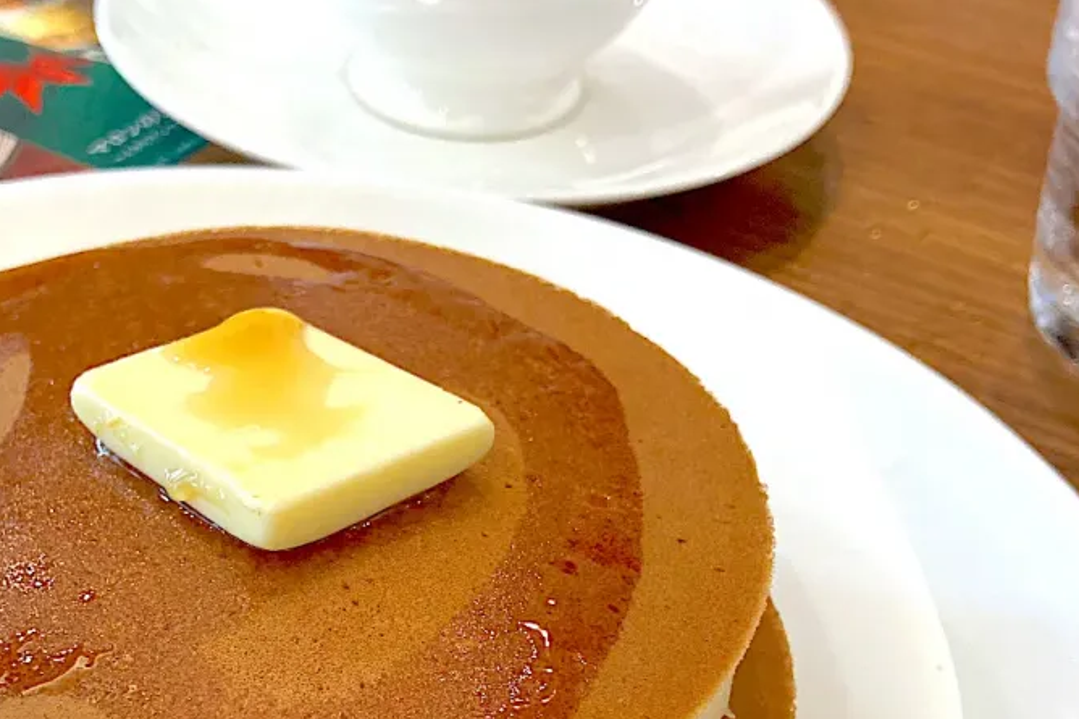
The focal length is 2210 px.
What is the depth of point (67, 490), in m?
0.288
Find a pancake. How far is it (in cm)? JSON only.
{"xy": [235, 677], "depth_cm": 26.3}
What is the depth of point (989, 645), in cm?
30.5
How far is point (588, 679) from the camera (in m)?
0.266
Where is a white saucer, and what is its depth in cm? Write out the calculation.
Pixel: (622, 136)
Edge pixels: (102, 36), (840, 99)
Span in pixels = √((840 - 102)² + (99 - 36)²) = 741 px
Physical span ≈ 14.0 cm
Depth = focal length × physical span / span in pixels = 2210 × 14.0 / 741 = 41.8 cm
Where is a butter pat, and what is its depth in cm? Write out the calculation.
Pixel: (280, 428)
Edge pixels: (73, 404), (487, 449)
Span in pixels = √((487 - 73)² + (449 - 404)²) = 416 px
Physical span ≈ 5.3 cm
Depth = focal length × physical span / span in pixels = 2210 × 5.3 / 416 = 28.2 cm
